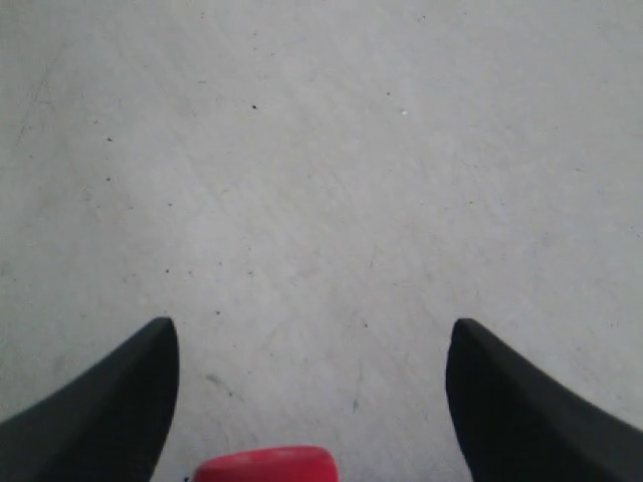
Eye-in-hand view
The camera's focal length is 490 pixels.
**Please report the distance between the lens and the spot at pixel 525,70.
a: 0.235 m
b: 0.475 m**
a

**Could you figure out which of the spot at pixel 133,157 and the spot at pixel 460,41 is farther away?
a: the spot at pixel 133,157
b: the spot at pixel 460,41**
b

**Distance of the spot at pixel 453,201 from the lens?
a: 0.202 m
b: 0.355 m
c: 0.626 m**
a

**Distance of the spot at pixel 453,201 relative to the spot at pixel 525,70?
a: 0.083 m
b: 0.039 m**
a

**Could you work out the distance between the spot at pixel 133,157 and the spot at pixel 460,41?
a: 0.160 m
b: 0.089 m**
a

**How much is the distance from the spot at pixel 61,202 to the spot at pixel 632,349?
a: 0.218 m
b: 0.555 m
c: 0.137 m
d: 0.348 m**
a

**Say the depth of the spot at pixel 61,202.
a: 0.190 m
b: 0.088 m**
a

**Find out if the spot at pixel 509,243 is farther than 0.3 m from the camera
a: Yes
b: No**
b

